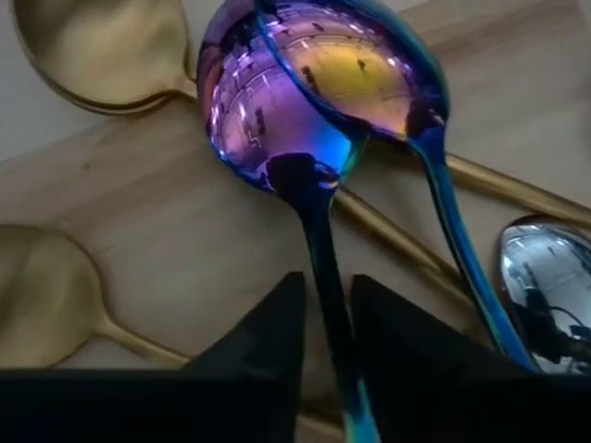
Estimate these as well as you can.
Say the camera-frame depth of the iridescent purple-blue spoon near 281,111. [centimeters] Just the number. 9.1
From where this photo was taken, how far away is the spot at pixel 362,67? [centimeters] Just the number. 9.1
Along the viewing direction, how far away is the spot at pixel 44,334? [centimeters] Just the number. 9.5
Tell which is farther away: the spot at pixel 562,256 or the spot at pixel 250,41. spot at pixel 562,256
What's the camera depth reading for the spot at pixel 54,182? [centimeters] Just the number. 10.8
